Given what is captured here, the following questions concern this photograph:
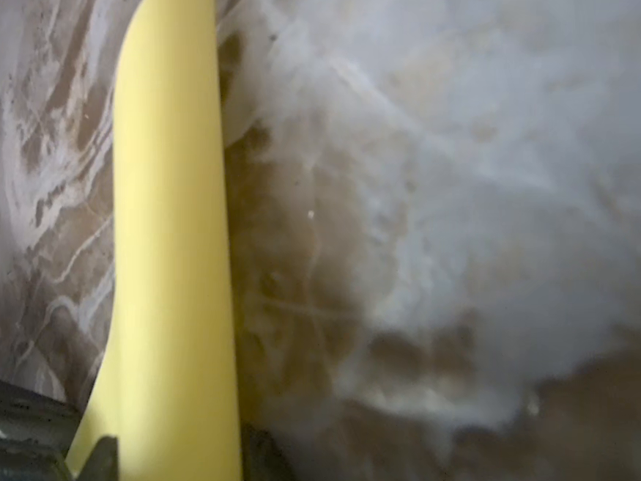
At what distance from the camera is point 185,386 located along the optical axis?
7.6 centimetres

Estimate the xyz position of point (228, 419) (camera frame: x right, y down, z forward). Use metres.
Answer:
(-0.015, 0.026, 0.080)

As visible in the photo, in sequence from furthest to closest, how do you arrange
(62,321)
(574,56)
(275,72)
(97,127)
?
(62,321), (97,127), (275,72), (574,56)

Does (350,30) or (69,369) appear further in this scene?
(69,369)

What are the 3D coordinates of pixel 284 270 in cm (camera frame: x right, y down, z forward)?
(-0.7, 0.5, 9.1)

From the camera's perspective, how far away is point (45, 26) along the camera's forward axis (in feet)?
0.40

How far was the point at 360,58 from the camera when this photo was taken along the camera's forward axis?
76mm

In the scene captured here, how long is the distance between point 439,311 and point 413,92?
29mm

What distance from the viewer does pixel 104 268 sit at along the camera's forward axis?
0.12 metres

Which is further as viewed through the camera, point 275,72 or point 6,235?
point 6,235

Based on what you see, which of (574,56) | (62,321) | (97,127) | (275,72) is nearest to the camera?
(574,56)

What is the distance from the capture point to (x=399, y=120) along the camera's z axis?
7.5 cm

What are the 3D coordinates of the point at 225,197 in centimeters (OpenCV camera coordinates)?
(-1.7, -0.7, 8.6)

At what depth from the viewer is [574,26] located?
0.06 meters

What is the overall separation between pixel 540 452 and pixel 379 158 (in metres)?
0.04

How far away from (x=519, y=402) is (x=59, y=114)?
12.1 centimetres

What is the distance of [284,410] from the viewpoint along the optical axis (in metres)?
0.10

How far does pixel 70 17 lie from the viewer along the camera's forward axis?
0.11 m

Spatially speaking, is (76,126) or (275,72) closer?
(275,72)

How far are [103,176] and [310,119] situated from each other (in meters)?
0.06

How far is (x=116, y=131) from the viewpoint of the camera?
0.262 feet

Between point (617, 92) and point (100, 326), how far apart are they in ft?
0.39
